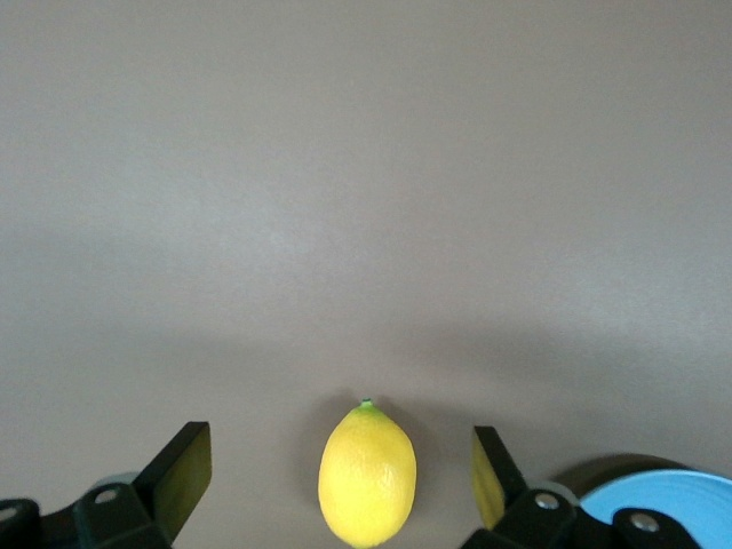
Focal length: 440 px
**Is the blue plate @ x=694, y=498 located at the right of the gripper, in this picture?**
Yes.

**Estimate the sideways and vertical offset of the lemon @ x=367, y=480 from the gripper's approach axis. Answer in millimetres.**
9 mm to the right, then 68 mm down.

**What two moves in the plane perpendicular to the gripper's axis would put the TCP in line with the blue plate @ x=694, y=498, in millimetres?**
231 mm to the right, then 98 mm down.

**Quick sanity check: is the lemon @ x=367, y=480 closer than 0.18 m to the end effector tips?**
Yes.

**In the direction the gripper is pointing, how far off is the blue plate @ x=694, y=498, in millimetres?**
128 mm.

